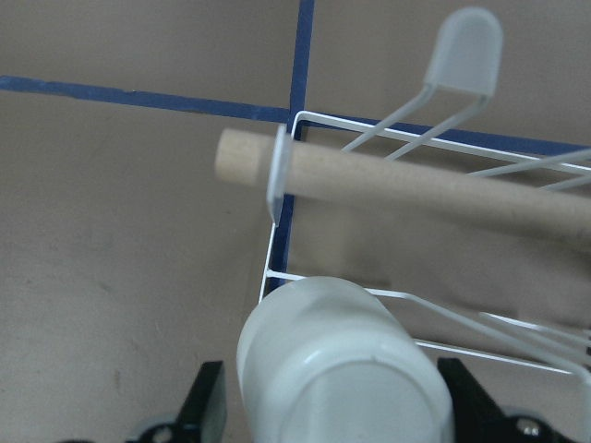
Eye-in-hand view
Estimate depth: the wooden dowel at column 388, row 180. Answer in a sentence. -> The wooden dowel at column 388, row 180 is at a depth of 0.105 metres.
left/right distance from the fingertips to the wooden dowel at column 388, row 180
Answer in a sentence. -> The sideways correction needed to align the end effector with the wooden dowel at column 388, row 180 is 0.011 metres to the right.
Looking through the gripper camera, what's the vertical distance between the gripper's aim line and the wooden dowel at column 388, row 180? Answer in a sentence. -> Looking through the wrist camera, the vertical separation between the gripper's forward line and the wooden dowel at column 388, row 180 is 0.073 metres up.
